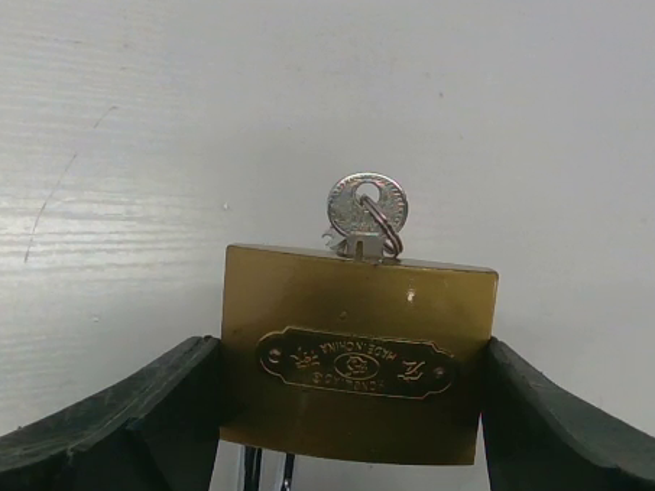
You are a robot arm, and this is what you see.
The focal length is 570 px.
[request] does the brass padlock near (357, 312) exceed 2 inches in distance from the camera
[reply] yep
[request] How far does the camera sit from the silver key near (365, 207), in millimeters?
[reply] roughly 143 millimeters
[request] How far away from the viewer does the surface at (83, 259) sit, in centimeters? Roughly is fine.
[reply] roughly 23 centimeters
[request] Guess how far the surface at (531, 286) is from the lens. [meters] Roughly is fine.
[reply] roughly 0.29 meters
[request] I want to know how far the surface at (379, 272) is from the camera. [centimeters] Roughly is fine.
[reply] roughly 14 centimeters
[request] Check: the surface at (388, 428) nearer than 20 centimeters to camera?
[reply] yep
